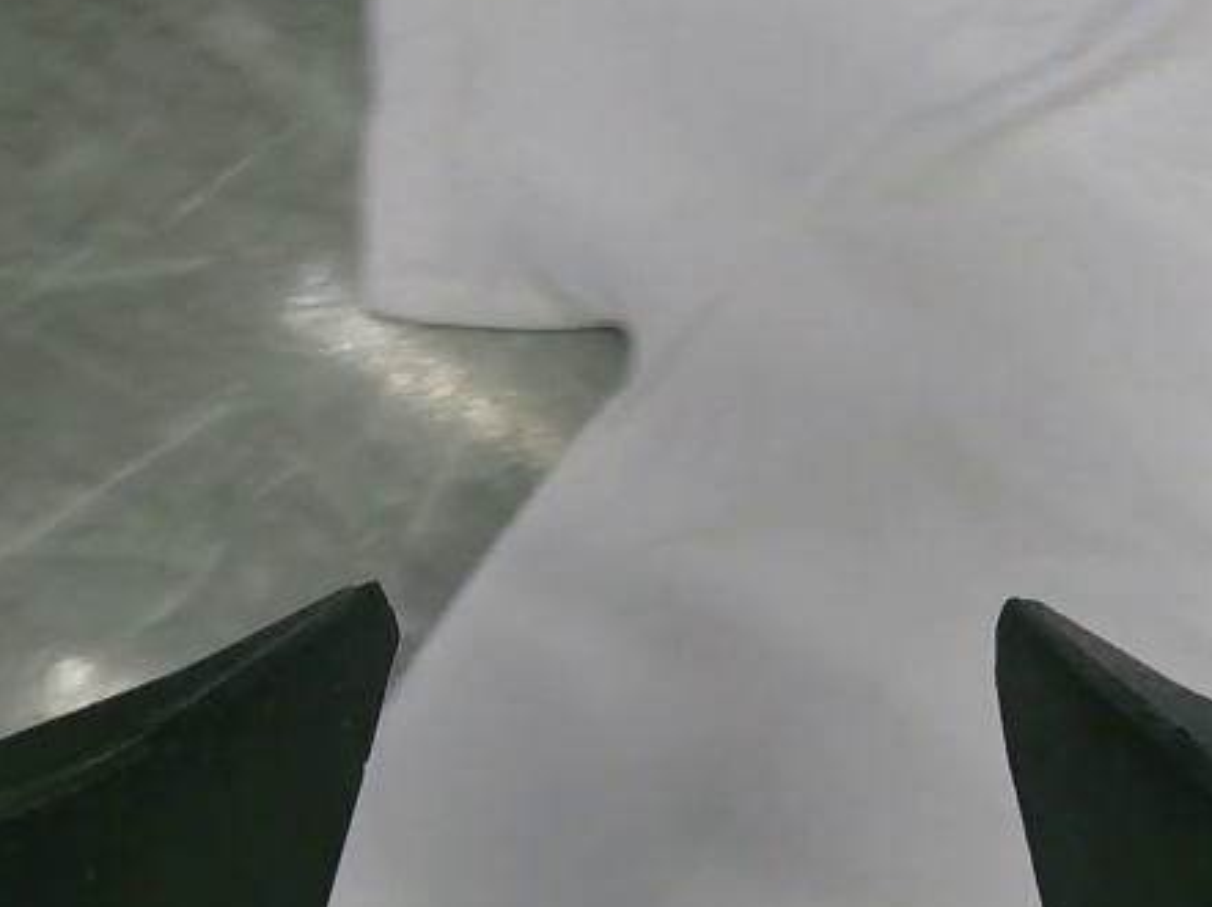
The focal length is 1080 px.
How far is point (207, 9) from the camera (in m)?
0.292
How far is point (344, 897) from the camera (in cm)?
30.0
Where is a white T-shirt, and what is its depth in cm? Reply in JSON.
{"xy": [1045, 251], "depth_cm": 35.1}
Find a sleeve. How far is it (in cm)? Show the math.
Location: (647, 31)
Edges: (375, 76), (993, 76)
Size in pixels = 993 - 375 = 618 px
Real size ≈ 19.0 cm
Depth = focal length · real size / size in pixels = 1080 · 19.0 / 618 = 33.2 cm
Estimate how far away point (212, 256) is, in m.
0.292
